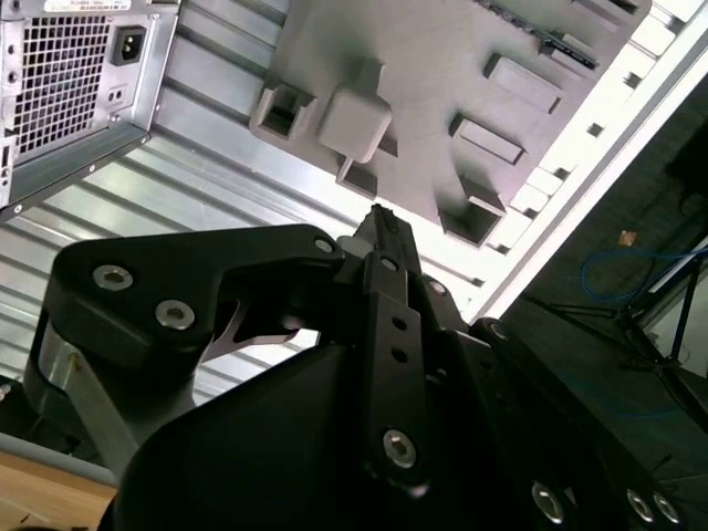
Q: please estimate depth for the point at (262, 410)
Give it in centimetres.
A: 6.9 cm
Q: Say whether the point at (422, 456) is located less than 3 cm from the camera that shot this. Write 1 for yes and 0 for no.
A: 0
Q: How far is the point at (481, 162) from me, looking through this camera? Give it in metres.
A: 0.345 m
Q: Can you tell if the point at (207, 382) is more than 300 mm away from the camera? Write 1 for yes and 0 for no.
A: 1
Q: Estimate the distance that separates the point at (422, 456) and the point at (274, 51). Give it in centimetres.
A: 31.6 cm
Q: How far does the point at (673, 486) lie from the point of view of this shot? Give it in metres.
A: 1.774 m
